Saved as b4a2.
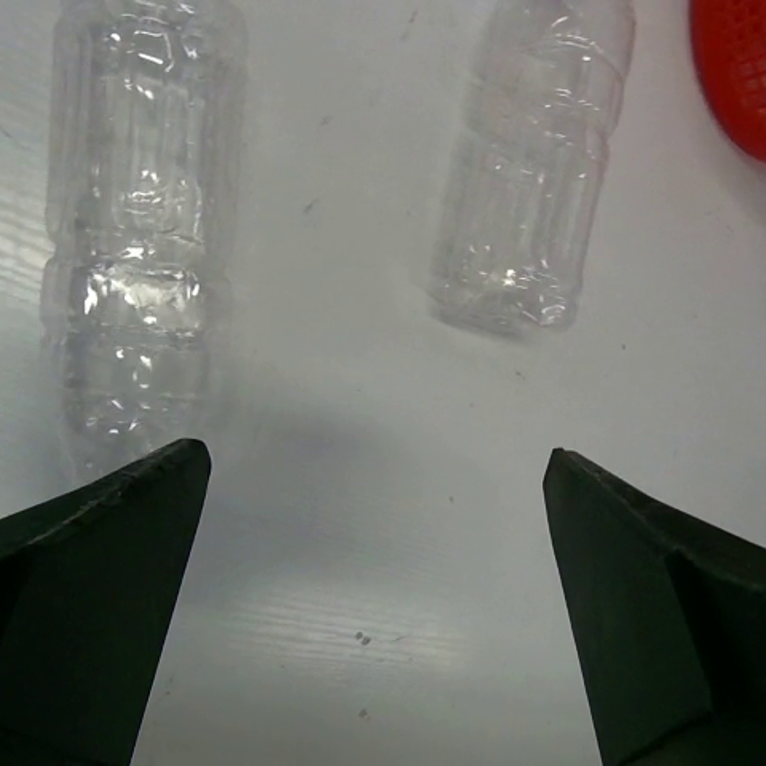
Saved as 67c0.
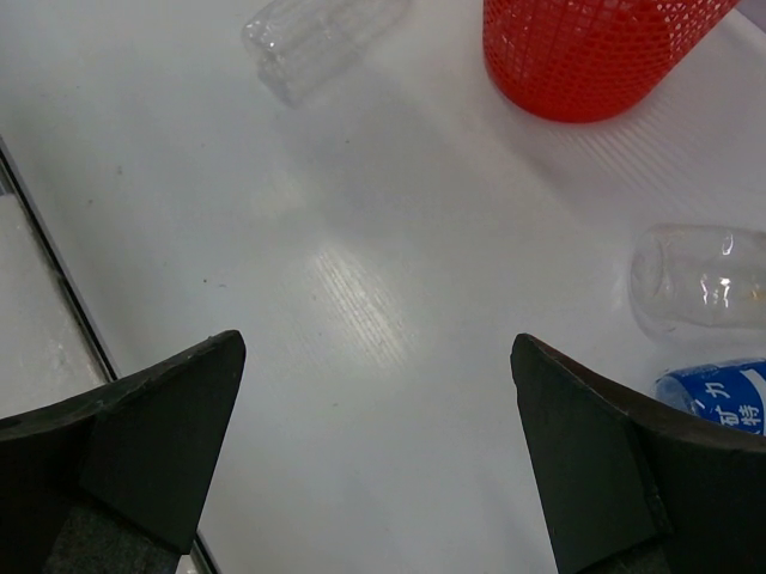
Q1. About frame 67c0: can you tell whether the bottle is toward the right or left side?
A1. Right

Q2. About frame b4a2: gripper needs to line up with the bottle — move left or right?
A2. Right

